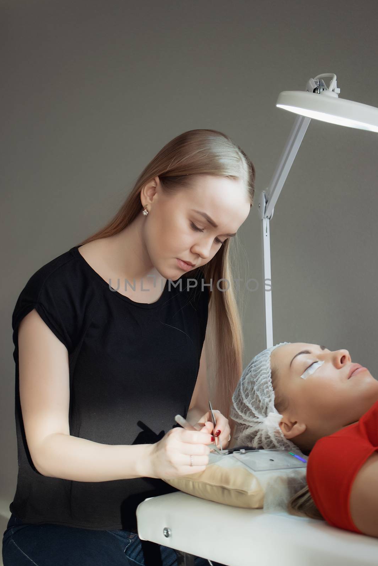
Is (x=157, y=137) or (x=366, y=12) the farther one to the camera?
(x=157, y=137)

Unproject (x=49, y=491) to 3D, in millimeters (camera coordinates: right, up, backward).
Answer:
(-290, -432, -1105)

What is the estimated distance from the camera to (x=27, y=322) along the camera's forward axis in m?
1.07

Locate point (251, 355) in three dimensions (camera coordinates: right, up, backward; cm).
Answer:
(27, -31, -226)

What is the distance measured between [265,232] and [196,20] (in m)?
1.39

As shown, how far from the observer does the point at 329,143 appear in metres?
2.03

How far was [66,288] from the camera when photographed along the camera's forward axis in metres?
1.13

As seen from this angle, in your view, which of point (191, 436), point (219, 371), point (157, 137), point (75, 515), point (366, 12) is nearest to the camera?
point (191, 436)

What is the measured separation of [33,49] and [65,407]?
2612 millimetres

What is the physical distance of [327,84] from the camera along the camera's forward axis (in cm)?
221

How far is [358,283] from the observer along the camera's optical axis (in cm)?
195

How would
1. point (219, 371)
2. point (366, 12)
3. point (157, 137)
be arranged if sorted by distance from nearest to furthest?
point (219, 371) → point (366, 12) → point (157, 137)

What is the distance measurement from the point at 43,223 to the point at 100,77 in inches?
33.0

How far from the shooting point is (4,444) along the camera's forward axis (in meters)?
2.96

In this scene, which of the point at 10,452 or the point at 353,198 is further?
the point at 10,452

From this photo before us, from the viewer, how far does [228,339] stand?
1415 millimetres

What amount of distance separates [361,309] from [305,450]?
894mm

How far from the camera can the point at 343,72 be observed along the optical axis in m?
1.97

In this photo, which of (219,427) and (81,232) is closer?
(219,427)

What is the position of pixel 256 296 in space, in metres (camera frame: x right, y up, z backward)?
(0.29, -0.06, -2.29)

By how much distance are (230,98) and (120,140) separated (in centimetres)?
66

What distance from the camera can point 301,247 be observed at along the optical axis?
2.11m

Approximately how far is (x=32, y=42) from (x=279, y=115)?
5.45 feet
